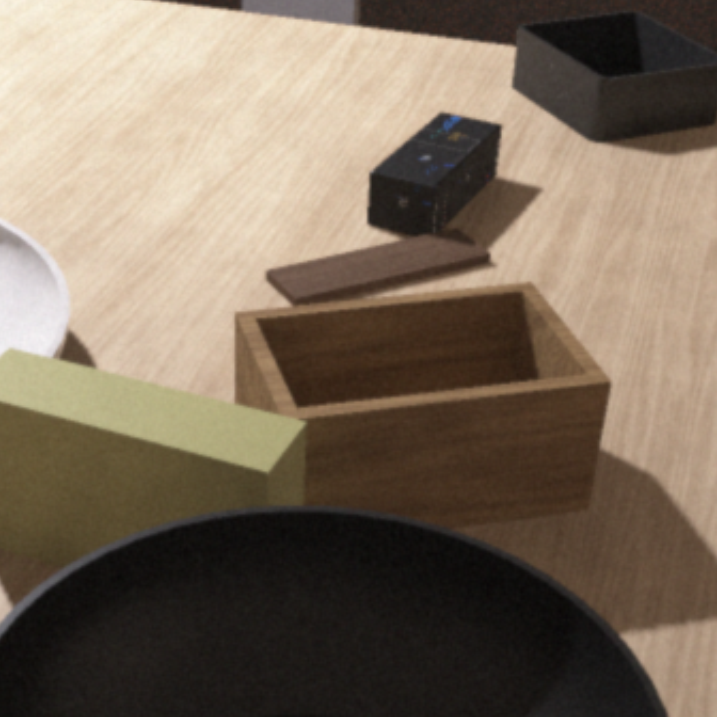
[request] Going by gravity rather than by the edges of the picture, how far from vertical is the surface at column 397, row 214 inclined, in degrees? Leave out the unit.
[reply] 0
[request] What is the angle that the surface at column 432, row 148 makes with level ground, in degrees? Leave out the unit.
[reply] 0
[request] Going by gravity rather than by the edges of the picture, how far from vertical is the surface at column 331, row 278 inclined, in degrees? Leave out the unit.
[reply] 89
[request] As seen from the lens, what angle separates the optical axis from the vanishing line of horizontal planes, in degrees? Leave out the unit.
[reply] 31
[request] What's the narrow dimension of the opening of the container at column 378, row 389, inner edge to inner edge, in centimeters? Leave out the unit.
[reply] 4.9
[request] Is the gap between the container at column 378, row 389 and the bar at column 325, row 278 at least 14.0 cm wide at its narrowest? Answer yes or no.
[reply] No.
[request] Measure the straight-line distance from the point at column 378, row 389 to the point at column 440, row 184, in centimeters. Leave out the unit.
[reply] 13.9
